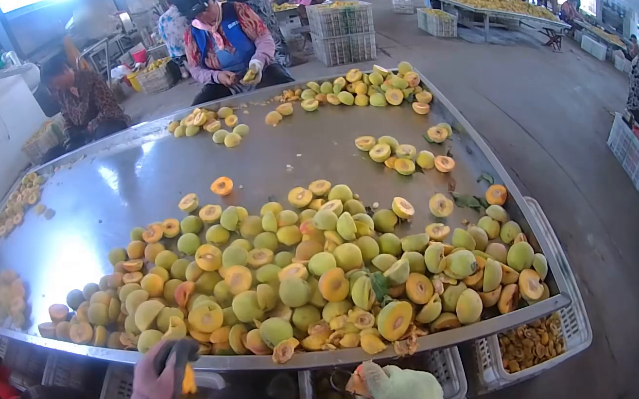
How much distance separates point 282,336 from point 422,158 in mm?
589

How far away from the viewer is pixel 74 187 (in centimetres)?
102.9

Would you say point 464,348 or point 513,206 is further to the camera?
point 464,348

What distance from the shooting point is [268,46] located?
51.52 inches

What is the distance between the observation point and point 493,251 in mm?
536

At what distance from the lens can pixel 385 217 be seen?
0.646 m

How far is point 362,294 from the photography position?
454mm

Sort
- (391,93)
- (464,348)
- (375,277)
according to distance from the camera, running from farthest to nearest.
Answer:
(391,93) > (464,348) > (375,277)

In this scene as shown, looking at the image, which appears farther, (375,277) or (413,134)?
(413,134)

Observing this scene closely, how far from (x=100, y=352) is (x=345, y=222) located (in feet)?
1.923

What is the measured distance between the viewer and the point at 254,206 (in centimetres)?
75.4

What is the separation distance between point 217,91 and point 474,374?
152.1 centimetres

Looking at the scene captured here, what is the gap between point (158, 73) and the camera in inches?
107.15

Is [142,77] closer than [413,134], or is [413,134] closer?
[413,134]

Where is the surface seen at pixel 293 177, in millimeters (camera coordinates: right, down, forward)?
(-69, -60, 804)

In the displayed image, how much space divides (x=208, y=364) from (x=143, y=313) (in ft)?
0.559

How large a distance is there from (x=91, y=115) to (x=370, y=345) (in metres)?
1.830

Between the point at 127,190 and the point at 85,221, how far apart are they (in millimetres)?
323

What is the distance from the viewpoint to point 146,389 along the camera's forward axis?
0.855ft

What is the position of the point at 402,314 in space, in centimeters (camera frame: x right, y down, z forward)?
(13.4, 17.2, 42.6)

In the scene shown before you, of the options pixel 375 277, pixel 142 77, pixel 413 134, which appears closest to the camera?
pixel 375 277

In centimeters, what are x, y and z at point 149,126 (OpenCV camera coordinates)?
(-75.4, -35.2, 117.0)

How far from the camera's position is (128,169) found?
1.176 metres
